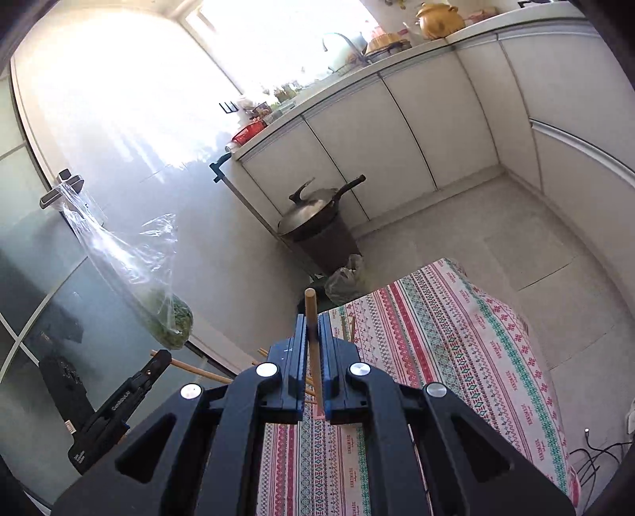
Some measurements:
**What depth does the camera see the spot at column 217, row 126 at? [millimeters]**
around 1085 mm

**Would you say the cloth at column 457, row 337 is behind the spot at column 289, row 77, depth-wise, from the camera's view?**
no

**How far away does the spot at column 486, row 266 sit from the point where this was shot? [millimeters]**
around 729 mm

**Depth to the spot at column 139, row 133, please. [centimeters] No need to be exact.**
around 61 cm

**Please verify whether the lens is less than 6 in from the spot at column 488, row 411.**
no

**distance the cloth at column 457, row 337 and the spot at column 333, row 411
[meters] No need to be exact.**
around 0.43 m

